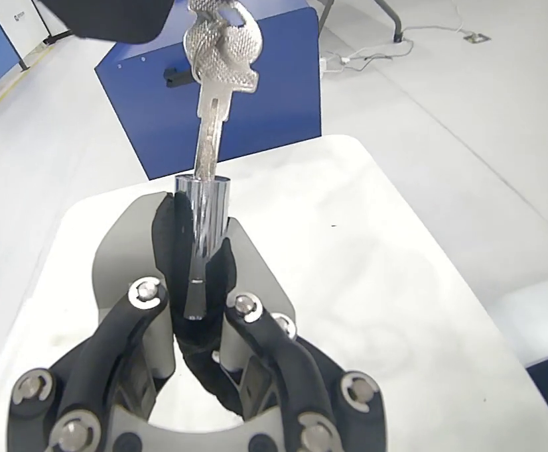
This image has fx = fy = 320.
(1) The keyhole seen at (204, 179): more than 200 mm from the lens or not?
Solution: no
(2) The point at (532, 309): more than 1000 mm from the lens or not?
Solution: no
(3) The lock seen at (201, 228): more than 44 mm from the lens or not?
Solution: yes
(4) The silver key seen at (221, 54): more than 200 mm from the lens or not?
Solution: no
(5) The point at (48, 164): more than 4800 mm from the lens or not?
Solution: no
